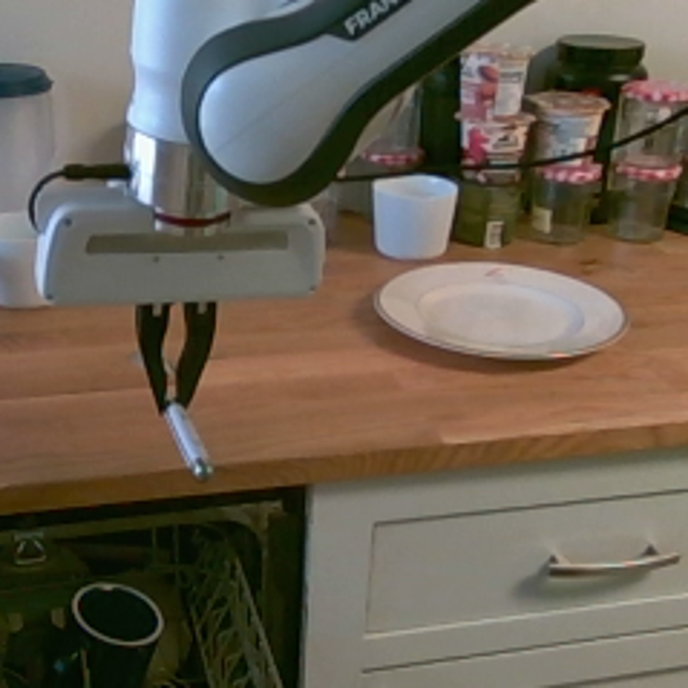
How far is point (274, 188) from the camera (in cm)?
62.1
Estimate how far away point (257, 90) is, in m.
0.597
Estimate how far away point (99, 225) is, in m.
0.768
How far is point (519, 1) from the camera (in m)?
0.552
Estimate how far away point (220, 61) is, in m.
0.607
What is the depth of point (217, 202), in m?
0.752
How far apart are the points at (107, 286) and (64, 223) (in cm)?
5.7
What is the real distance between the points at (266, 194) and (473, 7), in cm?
14.4
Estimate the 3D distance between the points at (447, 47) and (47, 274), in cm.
32.3
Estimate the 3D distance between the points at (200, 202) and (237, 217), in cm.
4.4
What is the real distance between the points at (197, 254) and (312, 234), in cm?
8.1
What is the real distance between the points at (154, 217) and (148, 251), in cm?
2.6
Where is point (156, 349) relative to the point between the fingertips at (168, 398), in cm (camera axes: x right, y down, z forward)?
-0.7, -3.7, -3.8
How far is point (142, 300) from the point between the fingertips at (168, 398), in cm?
9.5
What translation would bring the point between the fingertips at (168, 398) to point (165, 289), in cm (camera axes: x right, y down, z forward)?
0.0, -7.9, -7.1
